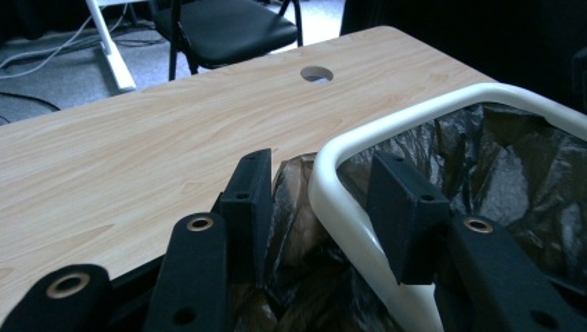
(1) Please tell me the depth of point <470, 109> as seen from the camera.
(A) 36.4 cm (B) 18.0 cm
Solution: (B) 18.0 cm
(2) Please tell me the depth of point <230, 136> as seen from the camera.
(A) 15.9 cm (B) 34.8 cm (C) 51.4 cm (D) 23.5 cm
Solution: (B) 34.8 cm
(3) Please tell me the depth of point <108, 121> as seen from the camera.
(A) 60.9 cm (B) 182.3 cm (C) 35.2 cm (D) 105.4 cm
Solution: (C) 35.2 cm
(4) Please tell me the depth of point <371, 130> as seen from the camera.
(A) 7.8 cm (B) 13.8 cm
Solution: (B) 13.8 cm
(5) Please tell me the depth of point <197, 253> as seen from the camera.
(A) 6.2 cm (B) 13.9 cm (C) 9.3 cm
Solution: (A) 6.2 cm
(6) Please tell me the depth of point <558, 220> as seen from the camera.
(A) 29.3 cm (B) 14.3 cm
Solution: (B) 14.3 cm
